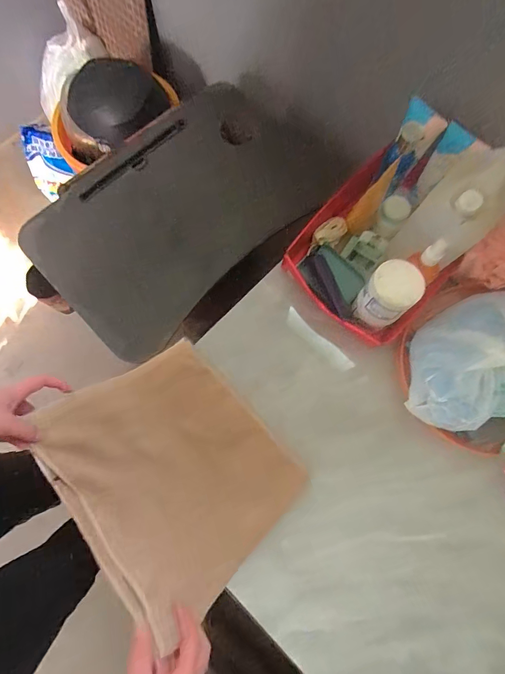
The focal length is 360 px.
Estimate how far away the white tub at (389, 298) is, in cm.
59.5
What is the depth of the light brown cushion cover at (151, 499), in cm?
56.1
